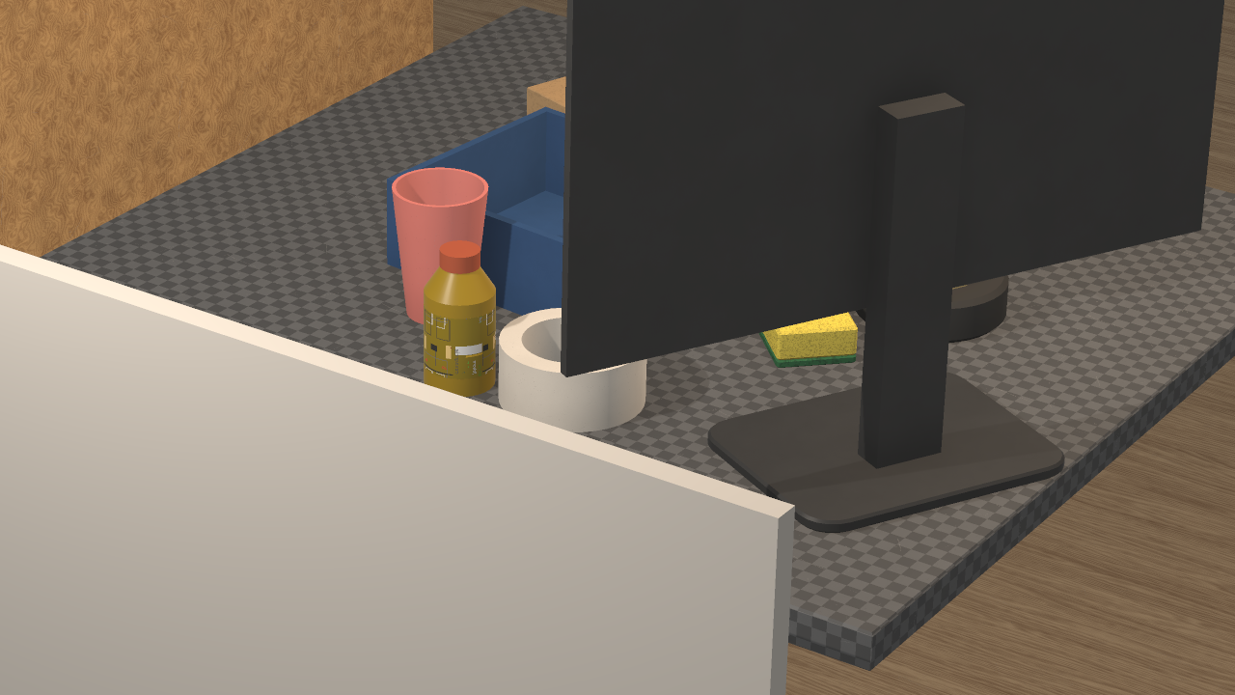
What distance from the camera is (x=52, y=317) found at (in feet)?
8.473

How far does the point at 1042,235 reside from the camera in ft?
8.825

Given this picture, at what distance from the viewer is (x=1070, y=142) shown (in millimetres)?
2667

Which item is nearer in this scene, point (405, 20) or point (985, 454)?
point (985, 454)

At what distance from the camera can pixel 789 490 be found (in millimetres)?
2634

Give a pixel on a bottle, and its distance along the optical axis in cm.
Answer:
[459, 322], 274.5 cm

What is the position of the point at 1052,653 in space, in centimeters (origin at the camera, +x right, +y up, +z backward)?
(45.8, -32.2, -395.0)

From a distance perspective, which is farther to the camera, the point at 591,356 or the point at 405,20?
the point at 405,20

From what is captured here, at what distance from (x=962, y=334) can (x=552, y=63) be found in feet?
2.088

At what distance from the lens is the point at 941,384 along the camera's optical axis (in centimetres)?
266.4

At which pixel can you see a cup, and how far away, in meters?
(434, 223), 2.828 meters

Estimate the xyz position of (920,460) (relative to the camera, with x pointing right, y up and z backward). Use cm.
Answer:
(21.7, -8.1, -267.8)

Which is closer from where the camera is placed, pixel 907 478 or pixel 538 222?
pixel 907 478

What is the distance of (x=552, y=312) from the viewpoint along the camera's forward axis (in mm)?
2794

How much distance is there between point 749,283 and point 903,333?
127 millimetres

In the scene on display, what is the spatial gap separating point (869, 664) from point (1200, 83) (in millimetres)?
521

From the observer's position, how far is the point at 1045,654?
3946 millimetres

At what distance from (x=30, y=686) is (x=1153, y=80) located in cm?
92.6

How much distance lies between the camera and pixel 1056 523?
4201 mm
